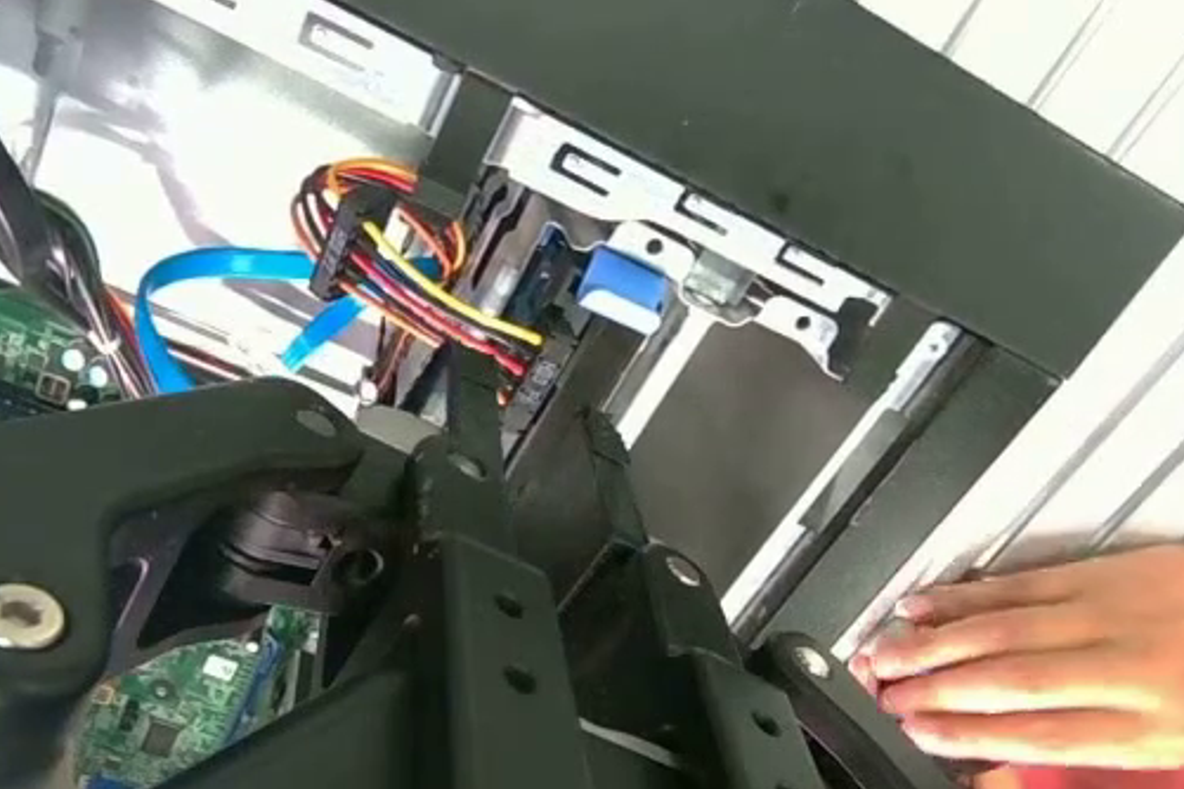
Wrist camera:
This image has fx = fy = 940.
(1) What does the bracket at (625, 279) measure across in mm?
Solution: 19
